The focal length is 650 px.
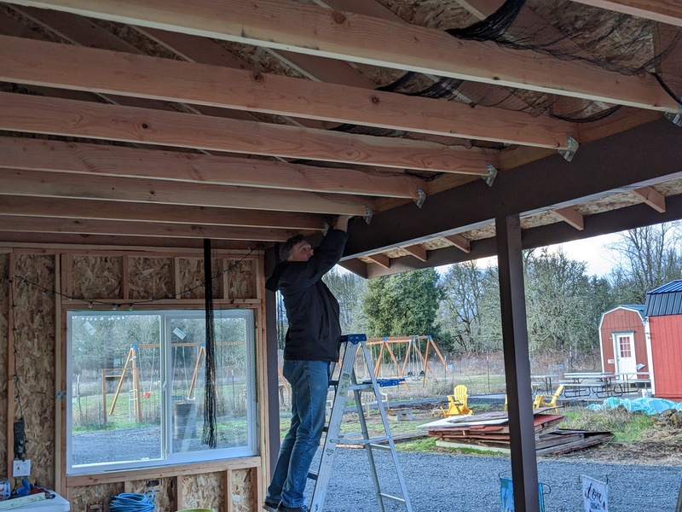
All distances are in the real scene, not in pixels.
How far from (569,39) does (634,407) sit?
11.3m

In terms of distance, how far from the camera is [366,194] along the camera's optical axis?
13.6ft

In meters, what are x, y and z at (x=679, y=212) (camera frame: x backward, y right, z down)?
(-4.64, 2.44, -0.31)

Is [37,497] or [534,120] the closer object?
[534,120]

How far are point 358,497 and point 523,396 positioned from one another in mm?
5100

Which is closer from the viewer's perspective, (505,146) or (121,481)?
(505,146)

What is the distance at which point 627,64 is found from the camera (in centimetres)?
283

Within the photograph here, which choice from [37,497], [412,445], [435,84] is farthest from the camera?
[412,445]

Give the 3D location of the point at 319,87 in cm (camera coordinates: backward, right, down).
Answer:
(-284, -10, -74)

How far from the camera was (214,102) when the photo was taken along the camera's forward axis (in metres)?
2.68

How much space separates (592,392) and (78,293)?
491 inches

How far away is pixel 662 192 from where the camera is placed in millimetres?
4605

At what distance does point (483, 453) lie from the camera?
426 inches

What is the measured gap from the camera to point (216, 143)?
10.6ft

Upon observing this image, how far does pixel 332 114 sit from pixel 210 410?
12.7 ft

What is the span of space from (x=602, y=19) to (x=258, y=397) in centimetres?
483

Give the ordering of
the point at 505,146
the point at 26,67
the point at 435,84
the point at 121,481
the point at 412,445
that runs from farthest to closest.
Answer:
1. the point at 412,445
2. the point at 121,481
3. the point at 505,146
4. the point at 435,84
5. the point at 26,67

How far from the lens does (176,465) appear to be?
19.5 ft

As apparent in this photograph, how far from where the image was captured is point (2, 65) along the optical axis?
233cm

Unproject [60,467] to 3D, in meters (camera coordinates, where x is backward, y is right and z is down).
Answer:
(-5.52, -2.39, 1.80)

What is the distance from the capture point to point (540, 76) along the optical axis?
100 inches

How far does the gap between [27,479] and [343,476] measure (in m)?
5.16

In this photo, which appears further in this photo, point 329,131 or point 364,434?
point 364,434
